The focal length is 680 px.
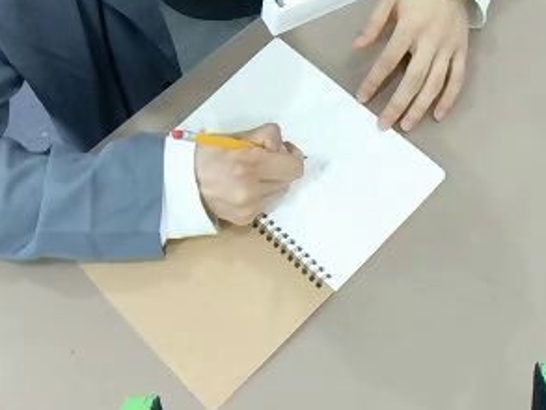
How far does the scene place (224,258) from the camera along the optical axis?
568mm

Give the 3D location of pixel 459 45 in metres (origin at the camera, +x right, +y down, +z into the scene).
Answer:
(0.166, -0.142, 0.574)

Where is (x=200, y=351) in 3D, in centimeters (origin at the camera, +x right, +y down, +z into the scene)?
(-6.0, 12.1, 54.6)

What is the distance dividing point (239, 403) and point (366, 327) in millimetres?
120

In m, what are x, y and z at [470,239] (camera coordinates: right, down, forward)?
(0.165, 0.029, 0.547)

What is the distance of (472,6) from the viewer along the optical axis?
58.6 centimetres

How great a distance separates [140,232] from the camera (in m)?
0.54

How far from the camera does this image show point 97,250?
21.72 inches

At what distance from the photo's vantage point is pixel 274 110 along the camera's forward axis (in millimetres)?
605

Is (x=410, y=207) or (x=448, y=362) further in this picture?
(x=410, y=207)

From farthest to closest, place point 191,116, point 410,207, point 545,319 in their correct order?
1. point 191,116
2. point 410,207
3. point 545,319

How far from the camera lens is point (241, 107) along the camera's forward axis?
0.61 meters

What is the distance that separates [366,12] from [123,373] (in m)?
0.40

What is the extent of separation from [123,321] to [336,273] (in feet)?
0.61

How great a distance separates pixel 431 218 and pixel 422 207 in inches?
0.49

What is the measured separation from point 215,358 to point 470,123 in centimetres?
30.1

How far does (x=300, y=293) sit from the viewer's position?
550 millimetres

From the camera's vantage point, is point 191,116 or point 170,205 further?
point 191,116

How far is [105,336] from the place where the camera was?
0.56 meters

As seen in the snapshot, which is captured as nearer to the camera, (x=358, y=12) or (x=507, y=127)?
(x=507, y=127)

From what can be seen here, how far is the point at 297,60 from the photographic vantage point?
61.9cm

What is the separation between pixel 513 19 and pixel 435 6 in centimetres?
9.8

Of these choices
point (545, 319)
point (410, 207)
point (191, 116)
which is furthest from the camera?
point (191, 116)
